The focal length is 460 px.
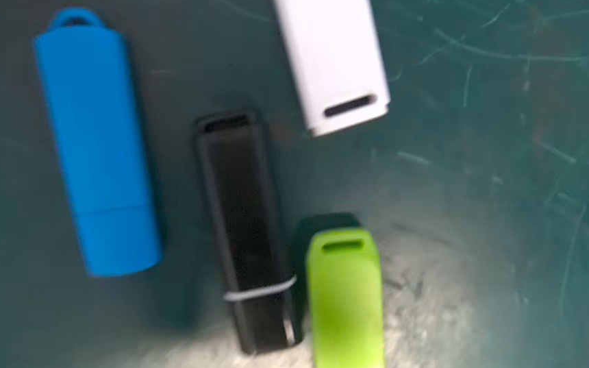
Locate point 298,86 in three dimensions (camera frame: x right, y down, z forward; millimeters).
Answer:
(1, -21, 111)

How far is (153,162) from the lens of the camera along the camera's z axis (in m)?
0.114

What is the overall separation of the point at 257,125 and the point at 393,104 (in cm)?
3.4

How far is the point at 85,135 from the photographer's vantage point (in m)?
0.105

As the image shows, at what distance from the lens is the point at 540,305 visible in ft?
0.420

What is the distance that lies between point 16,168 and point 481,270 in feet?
0.396

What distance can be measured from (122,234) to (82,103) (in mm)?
29

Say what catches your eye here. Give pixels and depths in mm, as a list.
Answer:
- black drive (248,234): 112 mm
- blue drive (97,142): 105 mm
- green drive (348,340): 117 mm

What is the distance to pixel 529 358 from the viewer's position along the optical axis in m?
0.132

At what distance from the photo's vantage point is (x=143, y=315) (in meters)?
0.121

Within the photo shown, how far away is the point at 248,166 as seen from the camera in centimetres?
10.9

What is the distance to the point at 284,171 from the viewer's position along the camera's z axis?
11.6 centimetres

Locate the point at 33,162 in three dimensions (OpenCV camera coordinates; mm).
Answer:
(-62, -4, 111)

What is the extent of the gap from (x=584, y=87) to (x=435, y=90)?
3.9 centimetres

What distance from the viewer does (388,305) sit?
0.410ft
